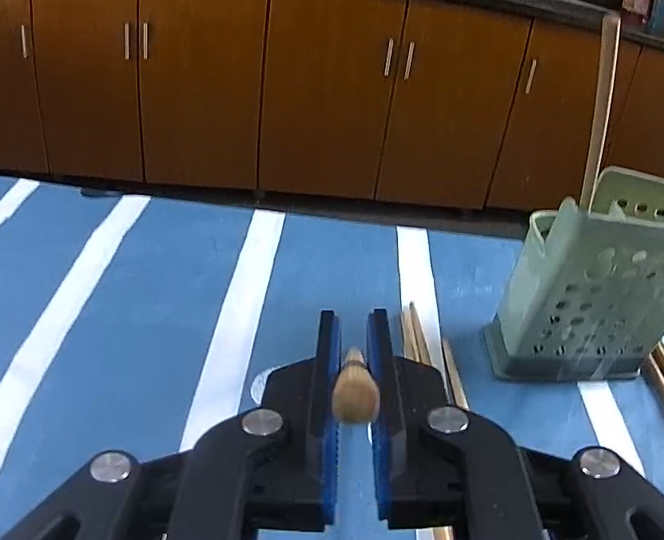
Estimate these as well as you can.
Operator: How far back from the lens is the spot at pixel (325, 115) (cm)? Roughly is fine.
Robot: 138 centimetres
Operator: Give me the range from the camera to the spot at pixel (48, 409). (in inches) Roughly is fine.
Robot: 10 inches
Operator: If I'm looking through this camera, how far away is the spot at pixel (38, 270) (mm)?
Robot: 344 millimetres
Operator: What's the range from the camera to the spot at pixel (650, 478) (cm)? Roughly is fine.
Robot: 25 centimetres
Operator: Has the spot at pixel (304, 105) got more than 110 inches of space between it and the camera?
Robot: No
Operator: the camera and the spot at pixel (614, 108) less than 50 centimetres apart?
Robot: No
